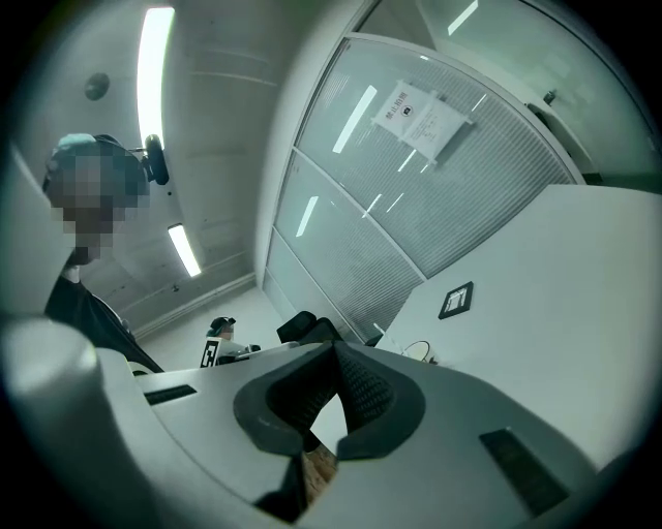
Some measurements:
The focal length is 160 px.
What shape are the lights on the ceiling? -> They are long, narrow strips.
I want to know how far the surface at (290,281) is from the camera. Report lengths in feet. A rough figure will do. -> 8 ft
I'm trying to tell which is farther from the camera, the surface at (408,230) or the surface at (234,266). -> The surface at (234,266)
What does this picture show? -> It shows a fisheye view of an indoor room with glass partitions, pale surfaces and two people, seen past a dark gripper at the bottom.
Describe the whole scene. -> A wide fisheye lens looks across an office-like room with bright strip lights on the ceiling and a glass partition that has papers stuck to it. A person with a blurred face and a head covering is on the left, and another person in a dark cap is farther back. A dark gripper fills the lower middle, and a pale surface on the right has a small dark-framed rectangular item and a cup near it.
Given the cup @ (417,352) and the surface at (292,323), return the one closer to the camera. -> The cup @ (417,352)
